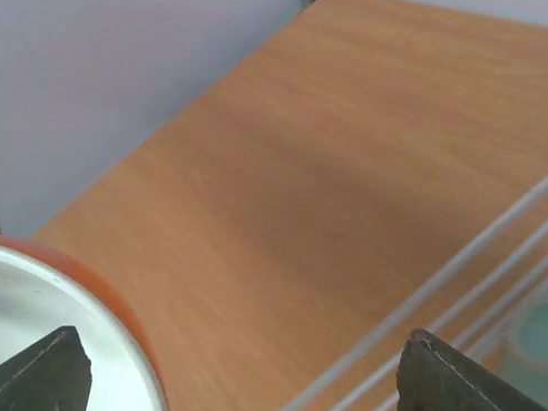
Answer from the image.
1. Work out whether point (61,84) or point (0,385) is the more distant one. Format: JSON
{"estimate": "point (61,84)"}
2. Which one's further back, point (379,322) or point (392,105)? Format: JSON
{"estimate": "point (392,105)"}
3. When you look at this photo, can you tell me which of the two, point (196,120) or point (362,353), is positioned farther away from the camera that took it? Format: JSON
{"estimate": "point (196,120)"}
